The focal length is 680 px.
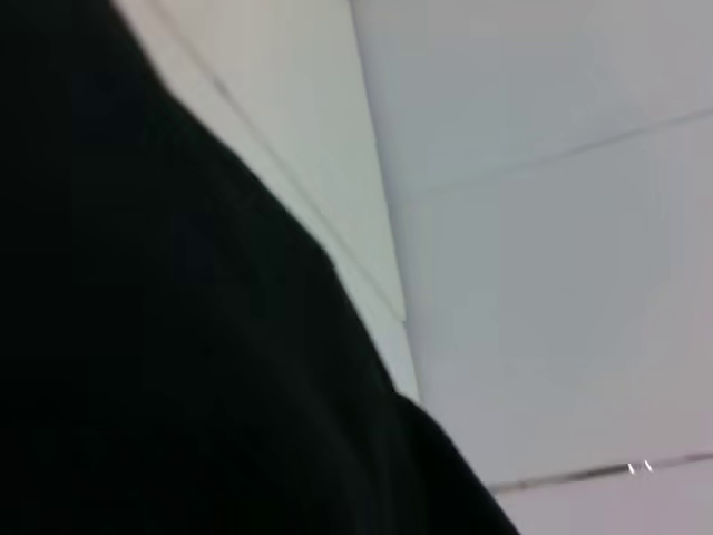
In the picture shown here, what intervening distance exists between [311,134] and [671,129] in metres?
0.44

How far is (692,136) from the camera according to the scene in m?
0.75

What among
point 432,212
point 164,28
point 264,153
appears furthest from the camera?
point 432,212

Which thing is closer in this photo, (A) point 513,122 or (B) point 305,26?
(B) point 305,26

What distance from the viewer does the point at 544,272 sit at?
751 mm

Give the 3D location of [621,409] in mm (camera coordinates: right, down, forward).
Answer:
(268, 136, 675)

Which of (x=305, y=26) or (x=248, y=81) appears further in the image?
(x=305, y=26)

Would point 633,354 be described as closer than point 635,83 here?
Yes

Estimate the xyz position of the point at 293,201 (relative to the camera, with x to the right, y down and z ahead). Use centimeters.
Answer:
(-3.8, -4.9, 46.7)

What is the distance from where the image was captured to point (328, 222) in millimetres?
544

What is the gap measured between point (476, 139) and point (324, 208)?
0.36m

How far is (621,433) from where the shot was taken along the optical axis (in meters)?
0.67

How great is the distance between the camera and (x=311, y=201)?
1.679ft

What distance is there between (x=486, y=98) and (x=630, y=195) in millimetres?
218

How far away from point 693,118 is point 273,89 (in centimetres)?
51.2

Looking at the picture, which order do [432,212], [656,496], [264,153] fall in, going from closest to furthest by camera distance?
[264,153], [656,496], [432,212]

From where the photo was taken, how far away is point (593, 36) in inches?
32.90

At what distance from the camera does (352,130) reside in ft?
2.46

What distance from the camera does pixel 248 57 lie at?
1.481ft

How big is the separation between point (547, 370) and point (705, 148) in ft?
0.98

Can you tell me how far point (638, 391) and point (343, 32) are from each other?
544 mm

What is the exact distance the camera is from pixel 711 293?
2.252 ft

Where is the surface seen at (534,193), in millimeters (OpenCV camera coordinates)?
(214, -91, 789)
